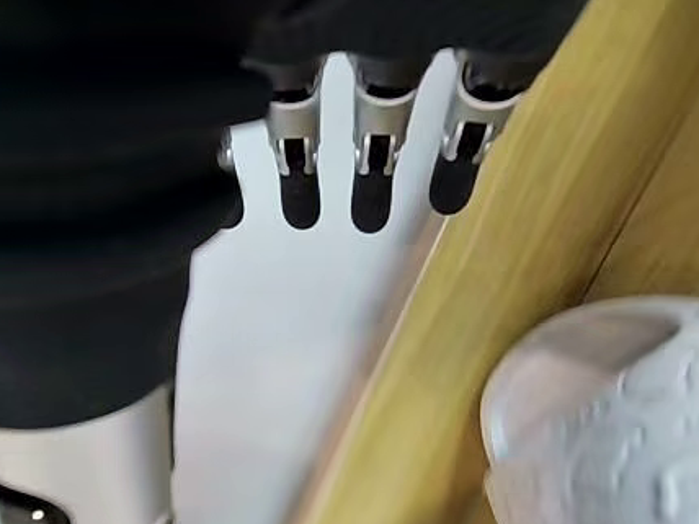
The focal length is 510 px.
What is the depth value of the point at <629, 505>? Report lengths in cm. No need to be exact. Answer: ~12 centimetres
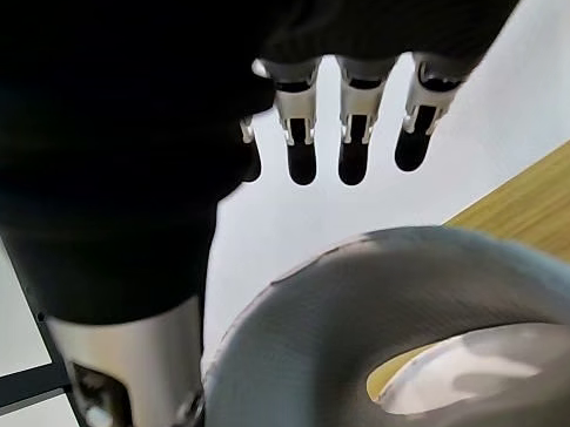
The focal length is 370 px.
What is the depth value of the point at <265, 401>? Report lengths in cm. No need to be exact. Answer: ~9 centimetres
